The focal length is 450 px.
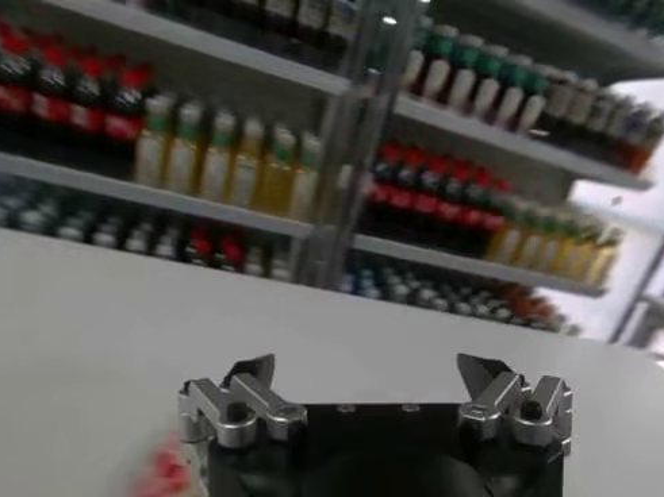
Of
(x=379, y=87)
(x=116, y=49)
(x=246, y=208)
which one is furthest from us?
(x=116, y=49)

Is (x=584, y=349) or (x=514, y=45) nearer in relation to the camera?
(x=584, y=349)

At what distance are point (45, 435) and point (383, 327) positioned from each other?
37.6cm

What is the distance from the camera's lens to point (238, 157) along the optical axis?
1.061m

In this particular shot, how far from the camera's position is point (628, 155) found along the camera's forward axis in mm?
1313

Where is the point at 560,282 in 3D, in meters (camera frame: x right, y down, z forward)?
(0.691, 0.104, 1.327)

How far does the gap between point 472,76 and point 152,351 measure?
103.3cm

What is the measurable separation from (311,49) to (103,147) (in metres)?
0.523

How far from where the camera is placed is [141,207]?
4.228ft

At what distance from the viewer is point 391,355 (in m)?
0.512

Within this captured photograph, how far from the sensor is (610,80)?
1499 millimetres

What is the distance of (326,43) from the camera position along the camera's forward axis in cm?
105.2

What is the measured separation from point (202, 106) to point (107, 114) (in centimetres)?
22.0

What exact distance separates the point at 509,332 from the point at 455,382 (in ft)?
0.722

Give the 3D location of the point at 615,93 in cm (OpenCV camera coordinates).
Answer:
(80.1, -43.6, 123.7)

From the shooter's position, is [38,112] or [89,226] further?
[89,226]

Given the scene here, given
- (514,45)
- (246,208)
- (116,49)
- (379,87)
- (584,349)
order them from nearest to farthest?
(584,349) < (379,87) < (246,208) < (116,49) < (514,45)

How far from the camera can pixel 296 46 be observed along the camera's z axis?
1.040m

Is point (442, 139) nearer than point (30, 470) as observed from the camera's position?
No

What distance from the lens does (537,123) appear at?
1225 mm

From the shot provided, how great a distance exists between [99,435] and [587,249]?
4.586ft

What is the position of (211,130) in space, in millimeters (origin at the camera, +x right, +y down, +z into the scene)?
(-286, -280, 1070)

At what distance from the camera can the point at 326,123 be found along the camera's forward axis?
1428mm
